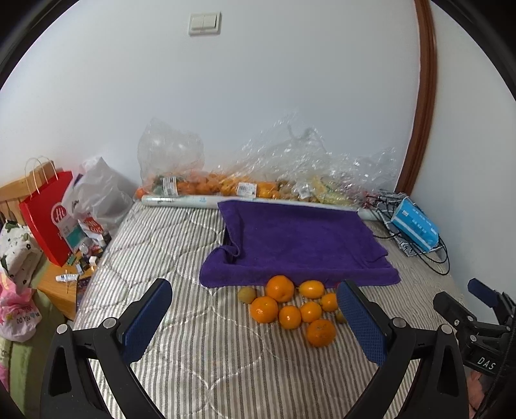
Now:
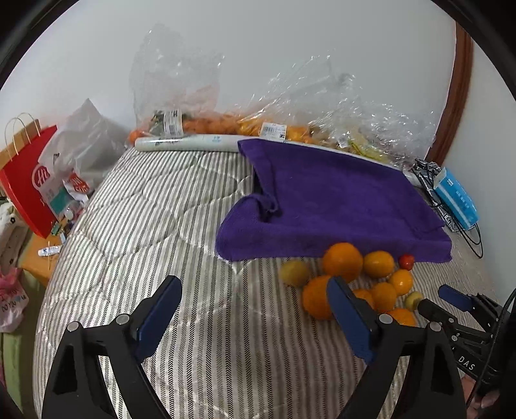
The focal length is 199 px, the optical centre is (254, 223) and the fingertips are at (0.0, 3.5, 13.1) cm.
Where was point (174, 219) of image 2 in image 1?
[173, 260]
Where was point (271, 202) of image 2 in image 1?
[236, 249]
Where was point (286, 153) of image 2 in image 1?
[254, 210]
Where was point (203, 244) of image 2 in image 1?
[192, 277]
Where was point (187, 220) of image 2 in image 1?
[181, 261]
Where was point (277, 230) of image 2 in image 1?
[238, 269]
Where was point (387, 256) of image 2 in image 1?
[320, 284]
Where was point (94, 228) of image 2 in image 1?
[117, 264]
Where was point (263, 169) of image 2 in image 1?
[233, 225]
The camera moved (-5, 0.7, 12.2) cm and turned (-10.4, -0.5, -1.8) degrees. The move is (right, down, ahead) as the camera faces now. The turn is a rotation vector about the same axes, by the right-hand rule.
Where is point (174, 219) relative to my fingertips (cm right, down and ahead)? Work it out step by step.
In image 1: (173, 260)
Lens distortion: small
Corrected for the turn = (173, 260) rotated by (10.4, 0.5, 1.8) degrees = (176, 221)
Disparity in x = 176 - 174 = 2 px, too small to triangulate
Depth by eye ≈ 23.6 cm
Right of the camera ≈ -10.1 cm
Down from the camera ≈ -0.5 cm
From the fingertips = (right, down, depth) - fingertips = (-10.1, -0.5, 23.6) - (0.0, 3.5, 13.1) = (-10.1, -4.0, 10.5) cm
Between the fingers? no
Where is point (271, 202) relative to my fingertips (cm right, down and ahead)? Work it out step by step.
In image 1: (236, 249)
Lens distortion: small
Corrected for the turn = (236, 249) rotated by (10.4, 0.5, 1.8) degrees = (238, 212)
Disparity in x = 238 - 271 = -33 px
Pixels from centre = 238 - 254 = -16 px
Depth = (focal length × move right - pixels from centre × move ahead) / disparity = (199 × (-5) - (-16) × 12.2) / (-33) = (-995 - (-195.2)) / (-33) = -799.8 / (-33) = 24.2 cm
Right of the camera = (x - centre x) × depth / focal length = (271 - 254) × 24.2 / 199 = 2.1 cm
Down from the camera = (y - centre y) × depth / focal length = (202 - 223) × 24.2 / 199 = -2.6 cm
From the fingertips = (right, down, depth) - fingertips = (2.1, -2.6, 24.2) - (0.0, 3.5, 13.1) = (2.1, -6.1, 11.1) cm
Between the fingers? no
